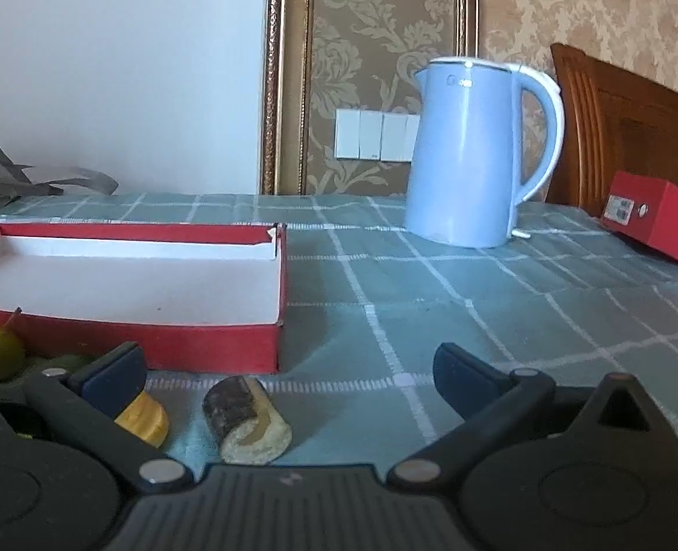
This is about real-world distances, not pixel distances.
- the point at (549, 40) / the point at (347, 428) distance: 0.983 m.
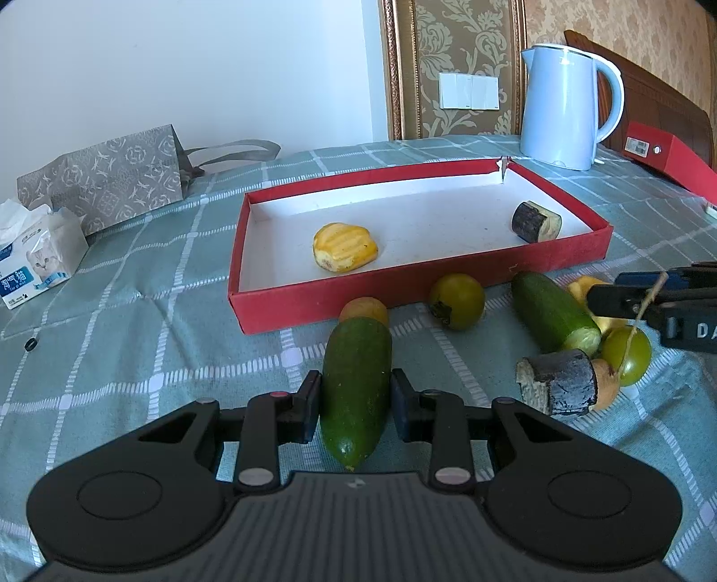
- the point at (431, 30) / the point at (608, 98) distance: 0.629 m.
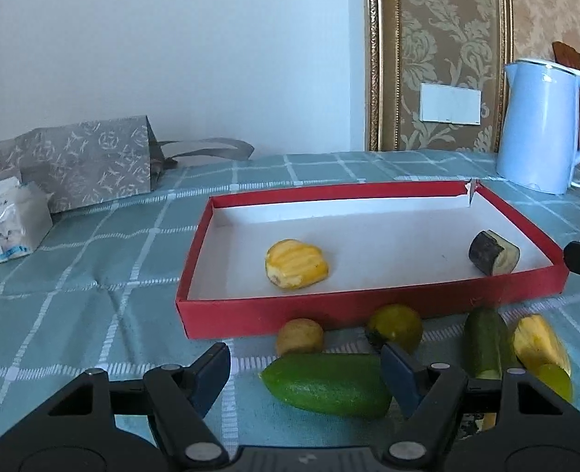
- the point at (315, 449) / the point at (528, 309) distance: 0.250 m.
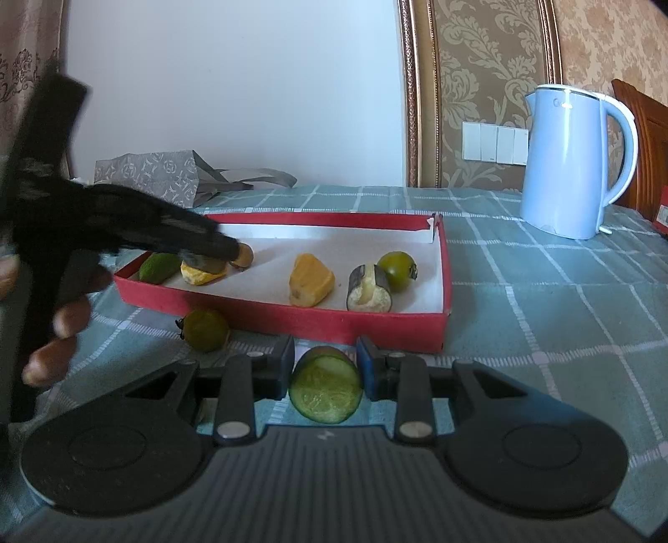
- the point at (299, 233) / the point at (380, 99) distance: 0.509 m.
